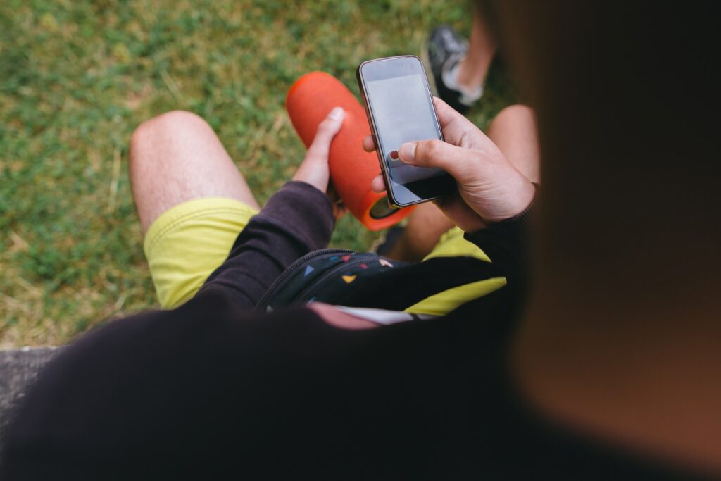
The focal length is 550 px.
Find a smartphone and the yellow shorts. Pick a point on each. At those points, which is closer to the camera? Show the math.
Smartphone: pixel (401, 125), depth ≈ 50.0 cm
Yellow shorts: pixel (215, 234), depth ≈ 59.5 cm
Comparison: 50.0 < 59.5
Closer: smartphone
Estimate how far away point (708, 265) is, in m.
0.21
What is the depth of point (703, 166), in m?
0.20
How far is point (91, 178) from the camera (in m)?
0.84
